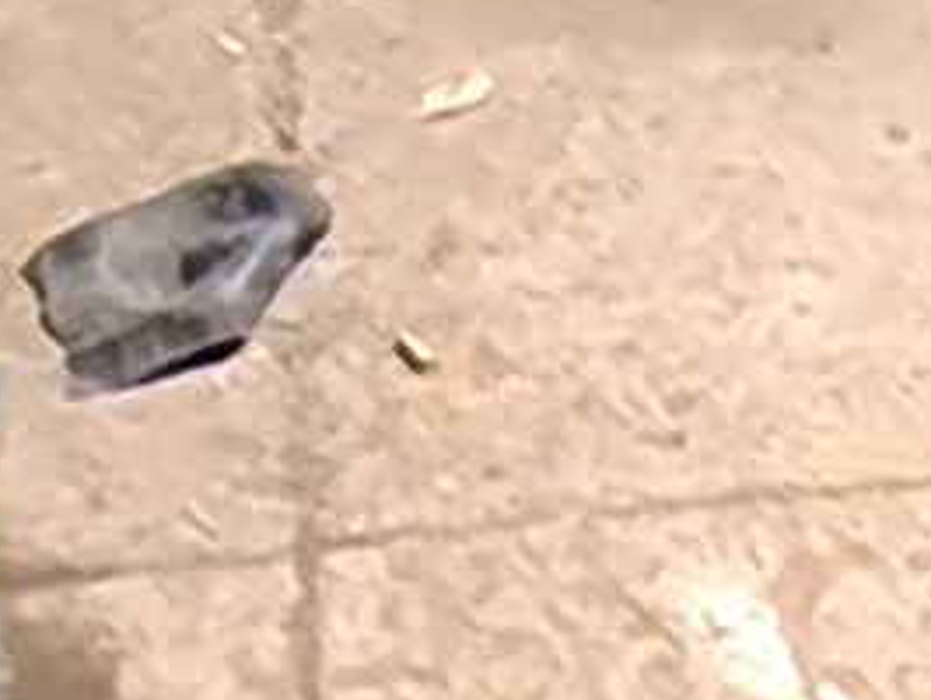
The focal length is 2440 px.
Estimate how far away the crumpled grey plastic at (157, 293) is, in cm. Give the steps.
Edge pixels: (39, 324), (332, 210)
True size ≈ 17.9 cm
Apparent size = √((332 - 39)² + (324 - 210)²) = 314 px
Depth = focal length · true size / apparent size = 2440 · 17.9 / 314 = 139.1 cm
